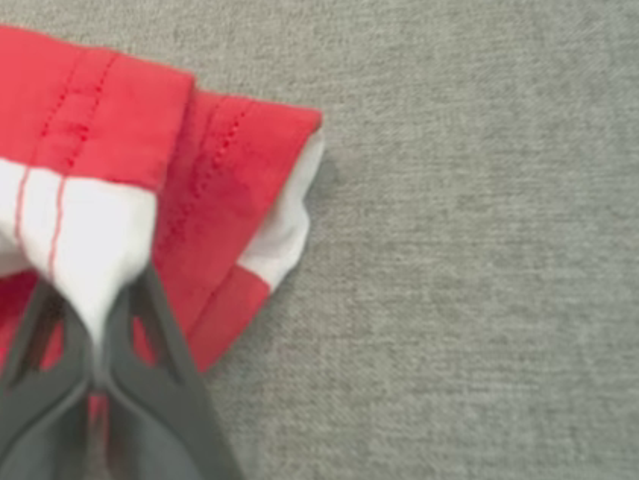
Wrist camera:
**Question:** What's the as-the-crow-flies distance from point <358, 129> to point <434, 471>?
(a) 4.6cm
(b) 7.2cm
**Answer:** b

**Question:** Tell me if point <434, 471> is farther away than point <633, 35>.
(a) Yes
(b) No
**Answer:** b

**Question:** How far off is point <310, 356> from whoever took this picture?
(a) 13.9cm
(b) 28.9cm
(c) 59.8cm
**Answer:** a

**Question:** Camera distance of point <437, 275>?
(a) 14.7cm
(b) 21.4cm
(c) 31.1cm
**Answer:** a

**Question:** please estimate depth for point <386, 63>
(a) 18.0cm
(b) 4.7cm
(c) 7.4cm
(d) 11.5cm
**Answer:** a

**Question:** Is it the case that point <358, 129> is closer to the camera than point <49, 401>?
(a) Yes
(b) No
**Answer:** b

